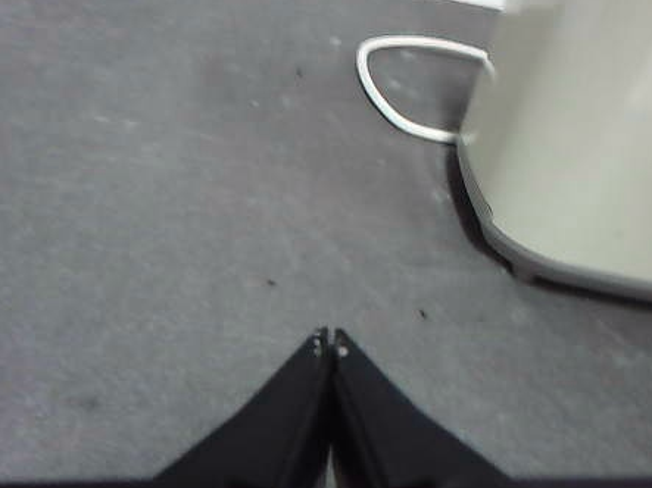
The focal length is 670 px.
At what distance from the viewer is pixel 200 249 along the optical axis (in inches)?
12.83

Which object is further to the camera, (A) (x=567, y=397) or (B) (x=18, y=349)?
(A) (x=567, y=397)

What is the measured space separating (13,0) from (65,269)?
1.054 ft

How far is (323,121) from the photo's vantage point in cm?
45.6

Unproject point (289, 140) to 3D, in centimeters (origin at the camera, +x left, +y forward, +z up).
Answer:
(2.4, 42.4, 6.6)

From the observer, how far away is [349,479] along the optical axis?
0.343 feet

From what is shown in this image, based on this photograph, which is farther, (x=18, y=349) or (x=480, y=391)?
(x=480, y=391)

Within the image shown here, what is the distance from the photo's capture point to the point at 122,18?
527mm

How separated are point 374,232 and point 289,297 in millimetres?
75

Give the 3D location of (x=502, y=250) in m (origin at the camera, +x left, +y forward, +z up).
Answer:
(-0.091, 0.344, -0.003)

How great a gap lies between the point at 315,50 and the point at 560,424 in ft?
1.232

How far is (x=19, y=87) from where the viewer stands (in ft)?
1.357

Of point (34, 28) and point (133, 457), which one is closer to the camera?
point (133, 457)

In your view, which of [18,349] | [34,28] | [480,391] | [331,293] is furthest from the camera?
[34,28]

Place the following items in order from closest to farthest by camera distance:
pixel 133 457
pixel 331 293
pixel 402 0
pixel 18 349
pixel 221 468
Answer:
pixel 221 468
pixel 133 457
pixel 18 349
pixel 331 293
pixel 402 0

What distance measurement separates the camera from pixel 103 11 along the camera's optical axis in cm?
53.1

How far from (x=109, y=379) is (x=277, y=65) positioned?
322mm

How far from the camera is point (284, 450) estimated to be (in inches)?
3.43

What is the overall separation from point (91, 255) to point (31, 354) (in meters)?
0.062

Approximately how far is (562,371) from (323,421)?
0.220 meters

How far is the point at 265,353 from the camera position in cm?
28.0

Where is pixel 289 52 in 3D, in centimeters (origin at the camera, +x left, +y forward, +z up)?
(3.0, 53.9, 15.7)

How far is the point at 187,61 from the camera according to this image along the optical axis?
490mm
